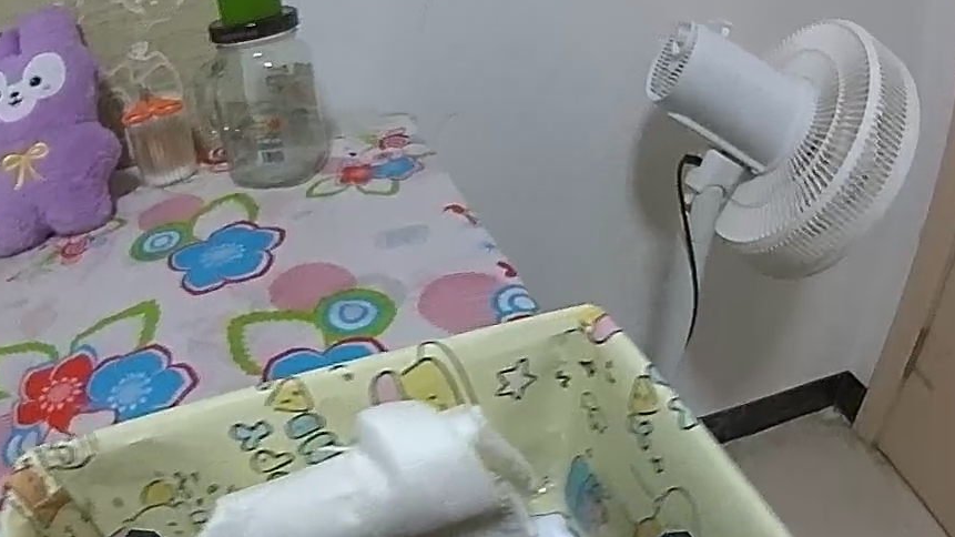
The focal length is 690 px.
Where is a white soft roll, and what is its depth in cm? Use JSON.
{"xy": [427, 477], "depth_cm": 16.6}
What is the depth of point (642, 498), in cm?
19.6
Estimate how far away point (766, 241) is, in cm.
58.7
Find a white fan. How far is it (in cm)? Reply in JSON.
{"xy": [810, 131], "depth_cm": 54.5}
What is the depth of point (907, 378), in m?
1.023
